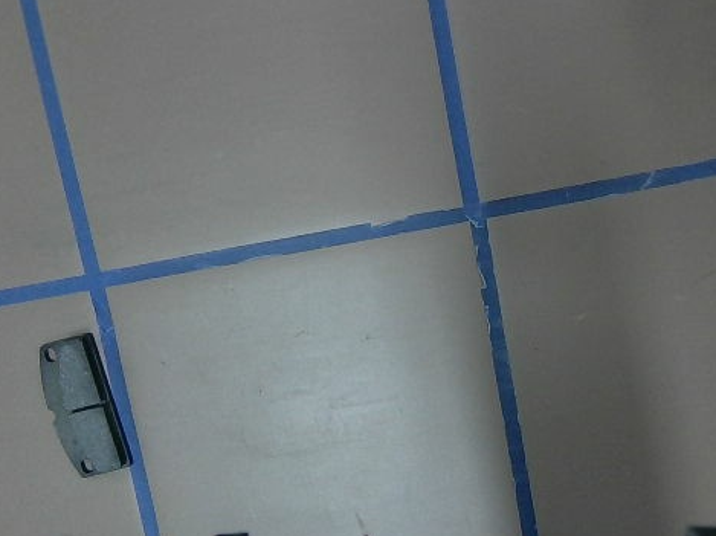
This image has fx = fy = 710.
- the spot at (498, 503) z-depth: 17.2in
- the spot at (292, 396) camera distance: 17.6in
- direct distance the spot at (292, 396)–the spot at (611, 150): 9.7in
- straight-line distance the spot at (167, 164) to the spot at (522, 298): 9.1in
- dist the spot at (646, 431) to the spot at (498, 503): 4.0in
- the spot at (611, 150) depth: 16.2in
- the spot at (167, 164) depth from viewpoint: 17.5in
